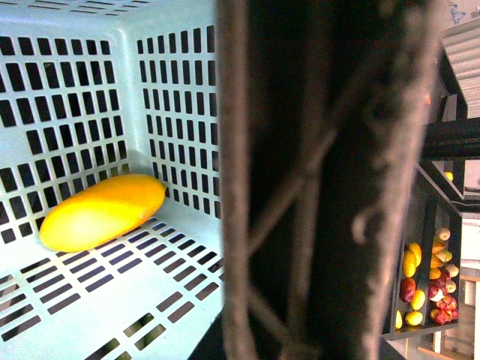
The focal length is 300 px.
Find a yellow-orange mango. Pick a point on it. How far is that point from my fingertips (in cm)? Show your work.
Where the fingertips would meet: pixel (265, 247), depth ≈ 10.2 cm
Yellow-orange mango: pixel (101, 211), depth ≈ 26.9 cm
Ahead = object depth − fingertip depth = 26.9 − 10.2 = 16.7 cm
Right of the fingertips ≈ -13.4 cm
Down from the fingertips ≈ 0.4 cm
Straight-line distance = √(ahead² + right² + down²) = √(16.7² + (-13.4)² + 0.4²) = 21.4 cm
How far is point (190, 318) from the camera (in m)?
0.230
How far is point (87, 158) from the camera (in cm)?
29.4
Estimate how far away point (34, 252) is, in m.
0.275
